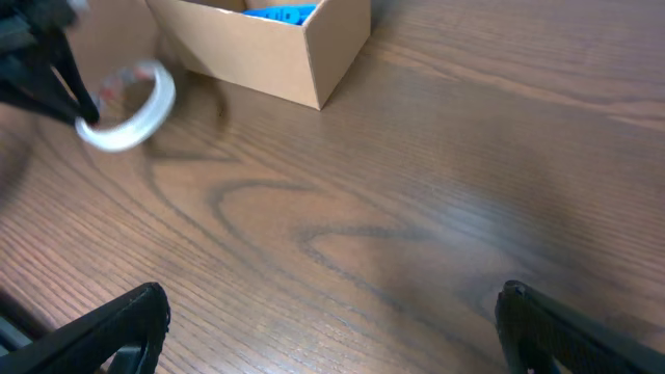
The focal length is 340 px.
Operator: Tell me the distance between the camera and the surface at (70, 337).
Robot: about 6.3 cm
Operator: Tell me the distance between the camera and the surface at (624, 80).
Robot: about 33.4 cm
Operator: Tell me the distance between the camera and the surface at (647, 56).
Robot: about 34.6 cm
